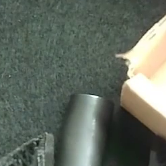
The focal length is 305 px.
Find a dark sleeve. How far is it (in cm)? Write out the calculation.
Pixel: (83, 140)
Edges: (57, 134), (105, 145)
Apparent size = √((105 - 57)² + (145 - 134)²) = 49 px
True size ≈ 2.1 cm
Depth = focal length × true size / apparent size = 305 × 2.1 / 49 = 13.1 cm
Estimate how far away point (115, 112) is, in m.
0.13
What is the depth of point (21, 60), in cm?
14.1
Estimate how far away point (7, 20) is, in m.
0.15
